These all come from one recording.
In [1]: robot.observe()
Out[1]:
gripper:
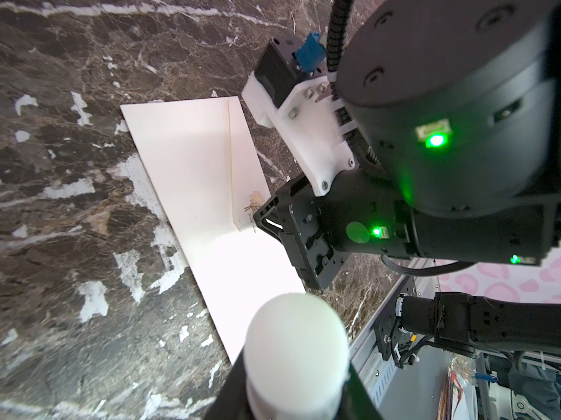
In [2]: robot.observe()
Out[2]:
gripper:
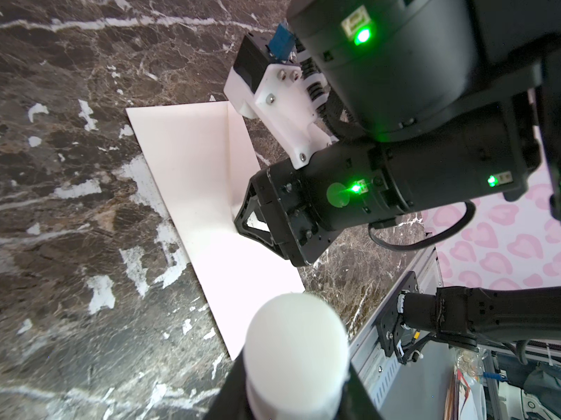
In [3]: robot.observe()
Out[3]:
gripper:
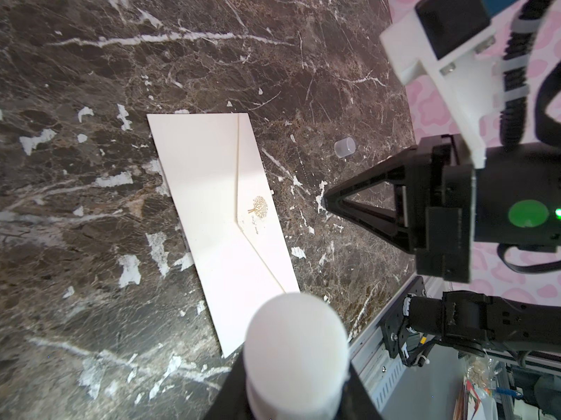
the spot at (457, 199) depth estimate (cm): 11.9
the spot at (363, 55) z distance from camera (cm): 48.3
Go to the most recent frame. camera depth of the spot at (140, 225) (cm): 19.9
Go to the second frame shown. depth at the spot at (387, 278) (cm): 45.4
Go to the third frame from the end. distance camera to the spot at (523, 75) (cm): 4.6
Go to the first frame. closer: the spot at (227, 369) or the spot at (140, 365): spot at (140, 365)
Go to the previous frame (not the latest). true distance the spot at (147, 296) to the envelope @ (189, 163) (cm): 10.7
